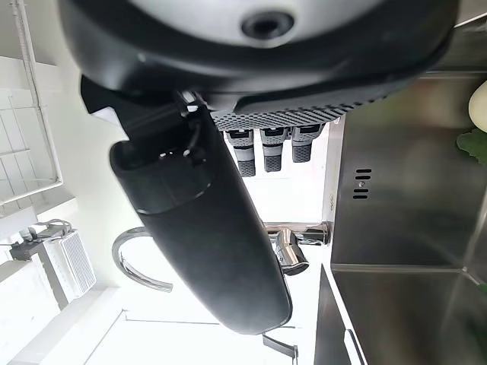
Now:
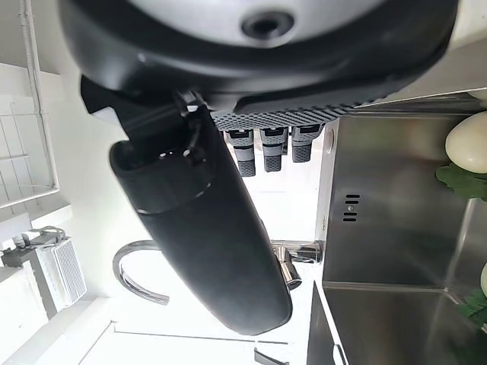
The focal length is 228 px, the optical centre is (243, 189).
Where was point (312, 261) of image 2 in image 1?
[319, 243]
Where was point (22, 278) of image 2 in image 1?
[31, 271]
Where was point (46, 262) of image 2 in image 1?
[55, 255]
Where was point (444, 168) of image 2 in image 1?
[466, 135]
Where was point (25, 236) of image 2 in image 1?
[32, 230]
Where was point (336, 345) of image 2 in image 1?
[348, 330]
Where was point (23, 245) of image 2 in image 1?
[30, 238]
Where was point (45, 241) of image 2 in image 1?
[52, 234]
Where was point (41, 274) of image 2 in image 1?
[50, 267]
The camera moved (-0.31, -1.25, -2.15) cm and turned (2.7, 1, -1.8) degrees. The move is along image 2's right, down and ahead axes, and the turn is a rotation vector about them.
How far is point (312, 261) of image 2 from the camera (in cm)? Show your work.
In image 1: (319, 243)
Lens distortion: small
With the camera's turn undone = (319, 243) rotated by (-2.7, -1, 1.8) degrees = (314, 256)
Shift in y = 256 - 261 = -5 px, too small to triangulate
Estimated depth ≈ 41.5 cm
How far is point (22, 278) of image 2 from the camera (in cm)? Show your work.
In image 1: (31, 271)
Lens distortion: small
With the camera's turn undone = (31, 271) rotated by (-2.7, -1, 1.8) degrees = (17, 278)
Shift in x = 17 - 22 = -5 px, too small to triangulate
Estimated depth ≈ 137.4 cm
